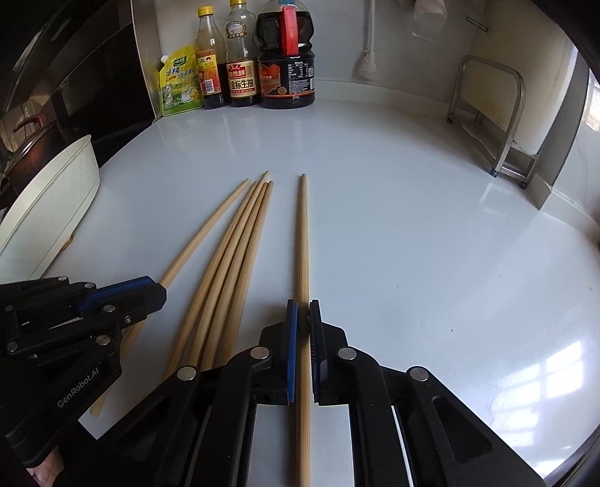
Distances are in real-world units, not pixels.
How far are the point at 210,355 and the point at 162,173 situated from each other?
23.8 centimetres

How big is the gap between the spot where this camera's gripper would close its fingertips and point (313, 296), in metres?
0.016

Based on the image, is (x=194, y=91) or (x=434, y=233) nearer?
(x=434, y=233)

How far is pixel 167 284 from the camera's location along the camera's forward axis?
0.141m

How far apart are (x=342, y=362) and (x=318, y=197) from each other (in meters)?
0.145

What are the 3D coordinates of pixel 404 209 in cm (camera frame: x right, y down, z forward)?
(8.8, -3.9, 18.1)

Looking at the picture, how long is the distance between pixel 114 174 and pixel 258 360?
0.385 metres

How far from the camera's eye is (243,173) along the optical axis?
8.60 inches

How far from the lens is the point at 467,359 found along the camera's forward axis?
10.4 cm

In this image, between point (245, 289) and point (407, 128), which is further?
point (407, 128)

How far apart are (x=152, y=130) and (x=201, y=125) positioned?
159 mm

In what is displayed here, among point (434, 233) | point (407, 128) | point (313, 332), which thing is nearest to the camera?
point (313, 332)

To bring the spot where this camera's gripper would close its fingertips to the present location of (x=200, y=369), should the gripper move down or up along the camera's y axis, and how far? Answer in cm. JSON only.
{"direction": "down", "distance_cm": 2.5}

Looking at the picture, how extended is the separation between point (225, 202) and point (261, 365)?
151mm

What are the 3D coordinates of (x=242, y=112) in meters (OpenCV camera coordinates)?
(-0.107, -0.263, 0.353)

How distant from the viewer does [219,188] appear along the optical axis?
205 mm

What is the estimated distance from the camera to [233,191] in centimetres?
19.8

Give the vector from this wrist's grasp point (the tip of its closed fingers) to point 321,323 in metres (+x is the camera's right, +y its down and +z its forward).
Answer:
(0.008, -0.007, -0.032)

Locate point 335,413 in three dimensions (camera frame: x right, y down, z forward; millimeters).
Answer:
(17, 79, 96)

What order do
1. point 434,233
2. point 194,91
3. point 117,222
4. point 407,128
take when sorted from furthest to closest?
point 194,91, point 407,128, point 117,222, point 434,233

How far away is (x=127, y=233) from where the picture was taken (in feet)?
0.579

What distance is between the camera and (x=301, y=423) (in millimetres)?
92

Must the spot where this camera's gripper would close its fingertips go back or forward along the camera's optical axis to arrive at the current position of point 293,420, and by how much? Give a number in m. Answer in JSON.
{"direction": "back", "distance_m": 0.035}

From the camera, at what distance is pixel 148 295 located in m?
0.115

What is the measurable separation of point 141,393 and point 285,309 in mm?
108

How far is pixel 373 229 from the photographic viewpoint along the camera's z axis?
16.8 cm
